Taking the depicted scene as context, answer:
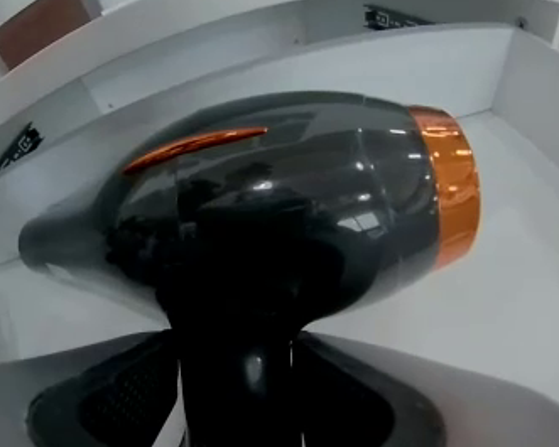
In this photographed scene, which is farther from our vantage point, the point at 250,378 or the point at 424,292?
the point at 424,292

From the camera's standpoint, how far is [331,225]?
0.080 meters

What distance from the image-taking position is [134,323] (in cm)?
13.2

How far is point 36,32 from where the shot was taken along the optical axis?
255mm

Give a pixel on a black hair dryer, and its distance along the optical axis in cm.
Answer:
(276, 199), 7.8 cm

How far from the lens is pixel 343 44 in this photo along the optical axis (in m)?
0.126

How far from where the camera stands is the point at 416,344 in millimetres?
111

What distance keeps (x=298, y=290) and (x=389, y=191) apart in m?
0.046

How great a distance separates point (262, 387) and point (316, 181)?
0.079 meters

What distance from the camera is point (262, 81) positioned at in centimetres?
12.8

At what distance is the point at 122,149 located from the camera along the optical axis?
0.128 metres

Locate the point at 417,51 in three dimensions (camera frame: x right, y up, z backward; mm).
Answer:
(93, 107, -139)

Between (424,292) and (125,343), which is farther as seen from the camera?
(424,292)

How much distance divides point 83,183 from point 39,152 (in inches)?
1.37

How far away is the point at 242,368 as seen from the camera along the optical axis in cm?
9.1

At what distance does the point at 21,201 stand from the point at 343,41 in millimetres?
240

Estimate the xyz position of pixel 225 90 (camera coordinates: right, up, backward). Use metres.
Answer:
(-0.027, 0.072, -0.125)

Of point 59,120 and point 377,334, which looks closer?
point 377,334
